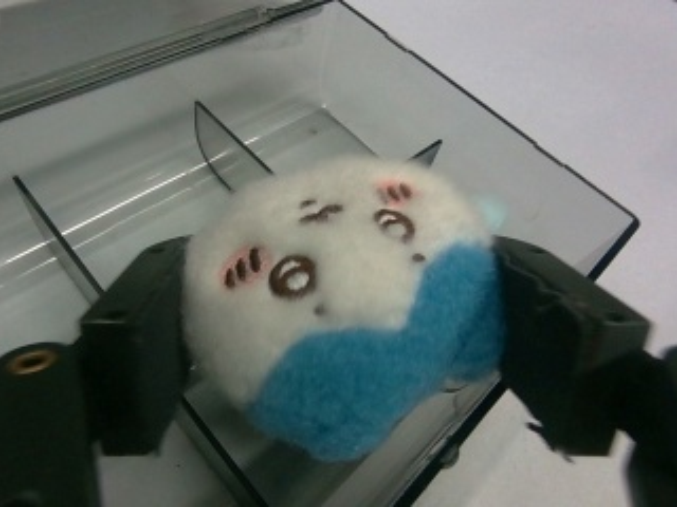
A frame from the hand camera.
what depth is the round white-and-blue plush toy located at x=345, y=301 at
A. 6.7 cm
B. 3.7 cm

A. 6.7 cm

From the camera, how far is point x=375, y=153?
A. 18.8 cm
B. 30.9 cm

A. 18.8 cm

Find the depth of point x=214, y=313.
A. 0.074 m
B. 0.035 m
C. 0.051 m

A. 0.074 m

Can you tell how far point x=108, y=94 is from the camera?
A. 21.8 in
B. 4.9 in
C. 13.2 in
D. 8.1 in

B. 4.9 in

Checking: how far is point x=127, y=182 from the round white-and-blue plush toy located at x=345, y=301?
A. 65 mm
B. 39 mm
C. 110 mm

C. 110 mm

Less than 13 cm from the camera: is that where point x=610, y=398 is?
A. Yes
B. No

A. Yes

